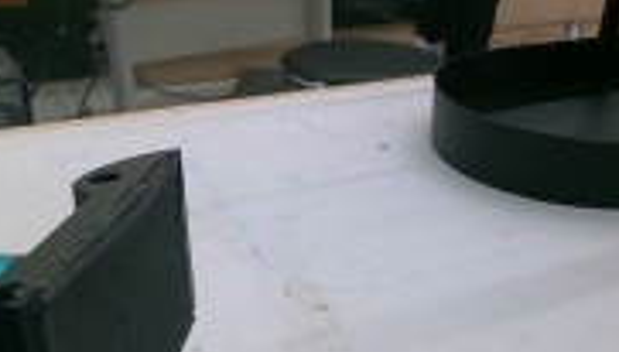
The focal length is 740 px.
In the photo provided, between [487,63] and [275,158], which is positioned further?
[487,63]

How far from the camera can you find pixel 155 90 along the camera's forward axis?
2468 millimetres

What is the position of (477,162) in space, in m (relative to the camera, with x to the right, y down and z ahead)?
(0.077, -0.006, 0.332)

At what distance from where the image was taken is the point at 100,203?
0.09 m

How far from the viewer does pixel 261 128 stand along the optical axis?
405 millimetres

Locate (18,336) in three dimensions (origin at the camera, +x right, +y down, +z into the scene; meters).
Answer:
(-0.024, 0.013, 0.066)

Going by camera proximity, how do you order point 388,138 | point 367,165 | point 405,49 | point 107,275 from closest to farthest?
point 107,275, point 367,165, point 388,138, point 405,49

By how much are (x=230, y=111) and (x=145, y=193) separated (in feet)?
1.14

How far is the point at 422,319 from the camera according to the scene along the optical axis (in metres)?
0.24

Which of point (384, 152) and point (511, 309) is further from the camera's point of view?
point (384, 152)

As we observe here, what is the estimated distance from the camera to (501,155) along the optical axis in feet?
1.05

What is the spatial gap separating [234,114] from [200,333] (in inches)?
8.17

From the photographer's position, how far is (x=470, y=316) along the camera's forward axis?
0.789 feet

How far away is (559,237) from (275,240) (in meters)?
0.11

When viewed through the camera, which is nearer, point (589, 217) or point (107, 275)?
point (107, 275)

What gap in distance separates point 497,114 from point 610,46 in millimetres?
108

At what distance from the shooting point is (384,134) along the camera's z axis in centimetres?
39.6

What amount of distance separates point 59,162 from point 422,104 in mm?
202

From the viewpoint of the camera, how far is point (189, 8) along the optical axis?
1.98 meters

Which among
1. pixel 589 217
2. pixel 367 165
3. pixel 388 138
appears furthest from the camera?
pixel 388 138

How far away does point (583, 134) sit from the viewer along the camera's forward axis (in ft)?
1.30

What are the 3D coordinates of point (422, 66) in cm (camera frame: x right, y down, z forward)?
(21.0, -20.1, 134.5)
